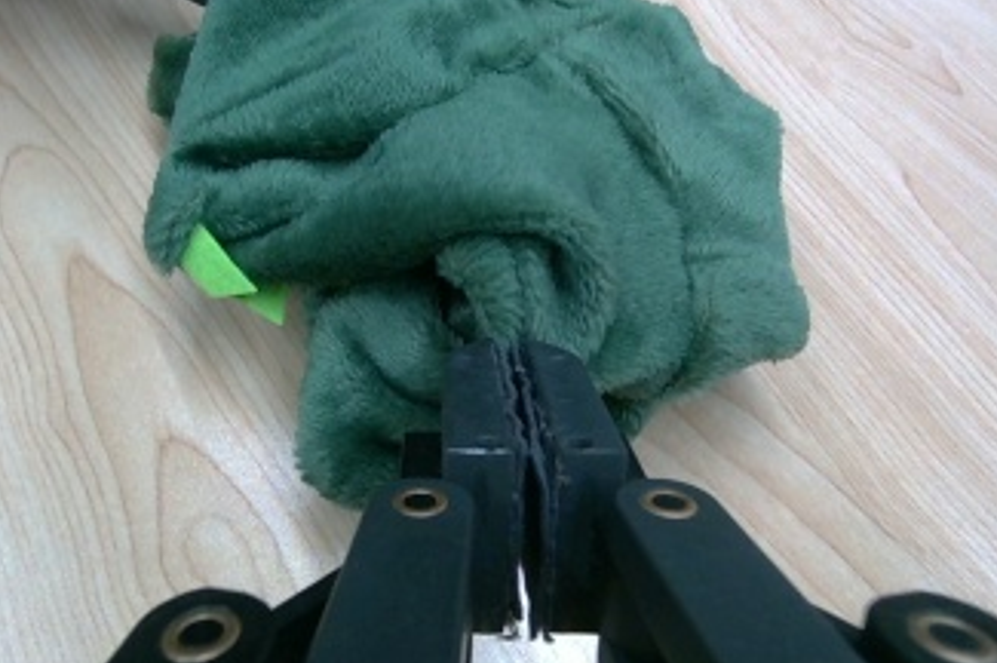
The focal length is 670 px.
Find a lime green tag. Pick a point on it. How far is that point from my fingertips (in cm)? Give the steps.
Where the fingertips would meet: pixel (502, 391), depth: about 11.2 cm
Lime green tag: pixel (219, 268), depth: about 12.8 cm
Ahead = object depth - fingertip depth = 12.8 - 11.2 = 1.6 cm
Right of the fingertips: about -5.3 cm
Down from the fingertips: about -2.3 cm
Distance = sqrt(ahead^2 + right^2 + down^2) = sqrt(1.6^2 + (-5.3)^2 + (-2.3)^2) = 6.0 cm
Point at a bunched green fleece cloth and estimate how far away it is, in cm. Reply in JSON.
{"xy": [492, 155], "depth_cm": 11.5}
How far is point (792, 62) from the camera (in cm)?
23.0
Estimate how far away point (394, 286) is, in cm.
12.5
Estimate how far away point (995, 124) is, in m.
0.226
